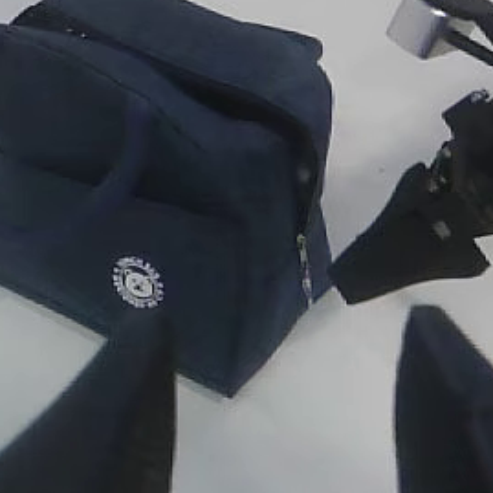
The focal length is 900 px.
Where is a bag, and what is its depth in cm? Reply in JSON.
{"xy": [142, 165], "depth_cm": 45.0}
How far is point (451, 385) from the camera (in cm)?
9.5
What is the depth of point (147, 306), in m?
0.506
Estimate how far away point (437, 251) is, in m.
0.468
